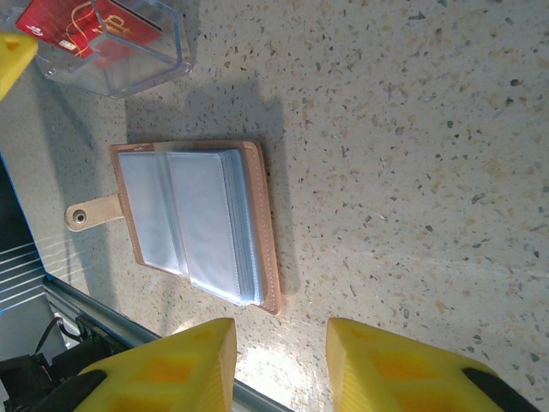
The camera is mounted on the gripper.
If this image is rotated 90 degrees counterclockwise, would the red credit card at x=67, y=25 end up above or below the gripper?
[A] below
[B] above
A
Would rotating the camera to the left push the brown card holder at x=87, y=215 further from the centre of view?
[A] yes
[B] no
B
